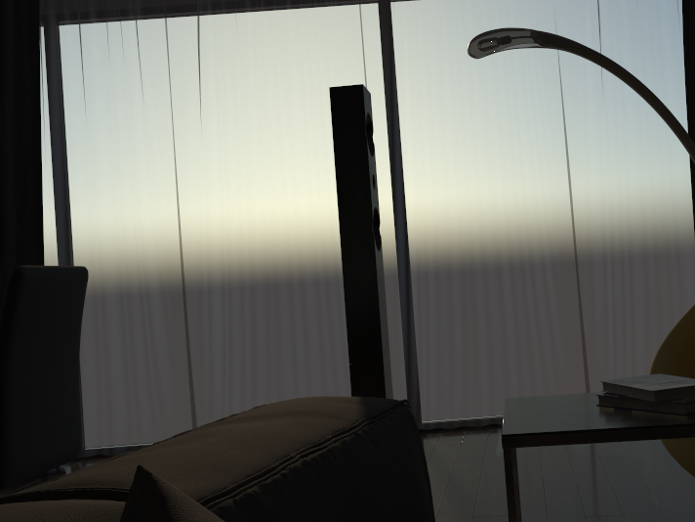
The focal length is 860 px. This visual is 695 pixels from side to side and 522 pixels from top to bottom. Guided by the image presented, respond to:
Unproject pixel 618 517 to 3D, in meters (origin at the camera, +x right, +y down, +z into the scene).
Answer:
(0.91, 0.87, 2.83)

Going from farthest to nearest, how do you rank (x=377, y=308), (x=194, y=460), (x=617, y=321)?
(x=617, y=321), (x=377, y=308), (x=194, y=460)

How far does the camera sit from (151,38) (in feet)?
16.3

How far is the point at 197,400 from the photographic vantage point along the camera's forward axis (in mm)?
4899

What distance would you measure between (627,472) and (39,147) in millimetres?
3466

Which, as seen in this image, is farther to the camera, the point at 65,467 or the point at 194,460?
the point at 65,467

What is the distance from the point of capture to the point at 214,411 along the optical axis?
16.0 ft

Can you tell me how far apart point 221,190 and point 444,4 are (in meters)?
1.64

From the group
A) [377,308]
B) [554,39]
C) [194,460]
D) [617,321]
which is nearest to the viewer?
[194,460]

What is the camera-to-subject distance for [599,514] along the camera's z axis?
2.89m

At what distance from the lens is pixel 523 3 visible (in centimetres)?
477

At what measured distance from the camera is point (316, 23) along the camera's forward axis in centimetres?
488

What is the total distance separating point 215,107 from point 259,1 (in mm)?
640

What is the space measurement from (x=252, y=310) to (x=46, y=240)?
4.05 ft

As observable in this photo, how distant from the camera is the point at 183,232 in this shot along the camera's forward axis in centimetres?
491

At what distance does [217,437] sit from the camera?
112 cm

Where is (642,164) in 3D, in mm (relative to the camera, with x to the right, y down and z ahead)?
(1639, -535, 4619)

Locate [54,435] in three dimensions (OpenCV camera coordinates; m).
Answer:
(-0.80, 0.48, 2.47)

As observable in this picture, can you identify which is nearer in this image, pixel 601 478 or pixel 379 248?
pixel 379 248

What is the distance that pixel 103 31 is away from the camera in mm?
5023

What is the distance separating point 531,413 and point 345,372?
10.3 feet

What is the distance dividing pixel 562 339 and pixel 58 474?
8.97 feet
